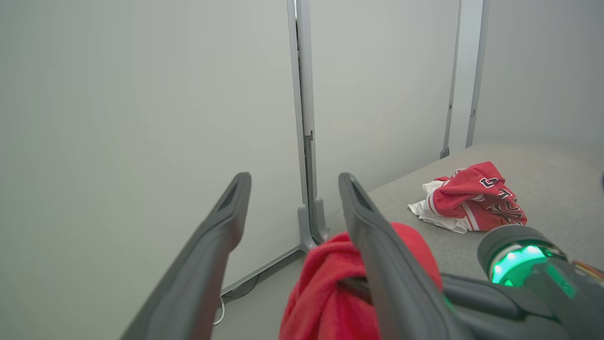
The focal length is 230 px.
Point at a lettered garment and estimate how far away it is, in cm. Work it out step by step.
Position in the image: (477, 198)
Endpoints: (460, 168), (470, 231)
Size in pixels = sqrt((470 - 460)^2 + (231 - 168)^2) = 64 px
Actual size ≈ 12.0 cm
Depth = focal length * actual size / size in pixels = 230 * 12.0 / 64 = 43.1 cm
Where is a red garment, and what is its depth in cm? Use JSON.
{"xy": [325, 293], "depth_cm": 8.8}
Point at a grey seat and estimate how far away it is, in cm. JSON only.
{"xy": [557, 189], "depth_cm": 54.1}
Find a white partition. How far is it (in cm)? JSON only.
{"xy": [118, 117], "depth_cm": 47.0}
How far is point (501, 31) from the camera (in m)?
1.046
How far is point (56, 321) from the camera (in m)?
0.467
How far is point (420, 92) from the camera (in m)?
1.149
